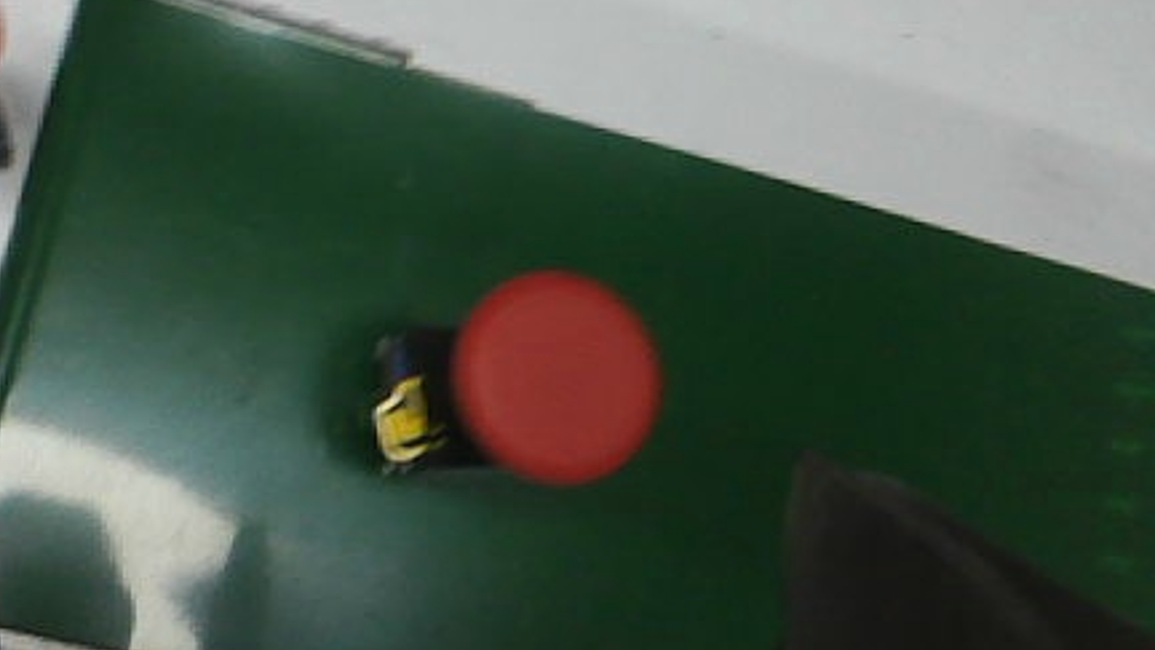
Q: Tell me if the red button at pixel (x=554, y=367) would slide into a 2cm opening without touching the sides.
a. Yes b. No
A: b
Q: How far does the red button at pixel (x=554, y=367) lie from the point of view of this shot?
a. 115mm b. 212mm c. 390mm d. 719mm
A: b
